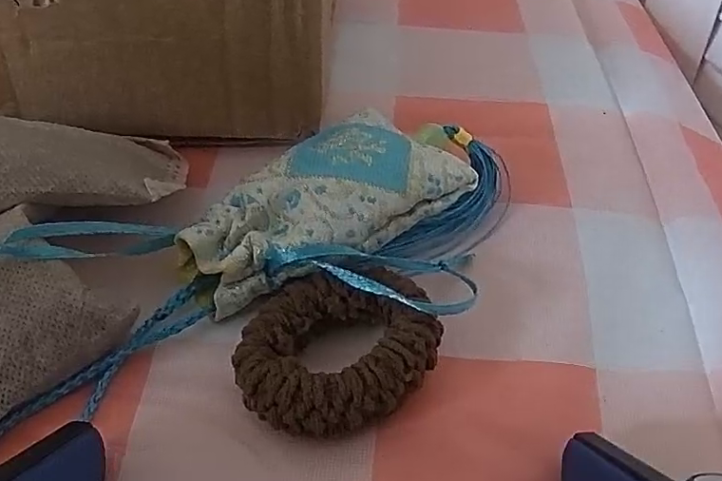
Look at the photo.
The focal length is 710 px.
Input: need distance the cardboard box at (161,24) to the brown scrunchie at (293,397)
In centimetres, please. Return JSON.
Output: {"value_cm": 10.9}
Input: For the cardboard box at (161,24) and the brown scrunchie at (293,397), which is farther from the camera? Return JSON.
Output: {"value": "cardboard box"}
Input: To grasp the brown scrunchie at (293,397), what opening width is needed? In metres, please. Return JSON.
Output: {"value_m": 0.039}
